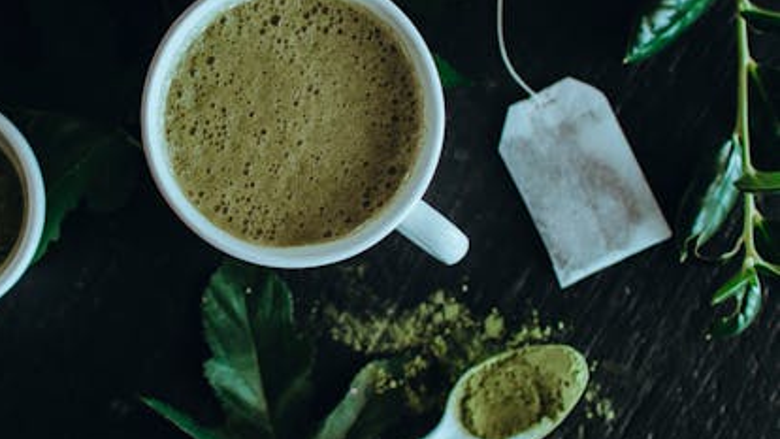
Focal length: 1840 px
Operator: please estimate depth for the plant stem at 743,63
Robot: 60.2 cm.
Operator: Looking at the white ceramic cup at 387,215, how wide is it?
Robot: 8.8 cm.
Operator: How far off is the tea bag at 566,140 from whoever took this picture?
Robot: 60.9 cm.
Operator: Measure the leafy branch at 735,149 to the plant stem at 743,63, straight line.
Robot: 2.9 cm.
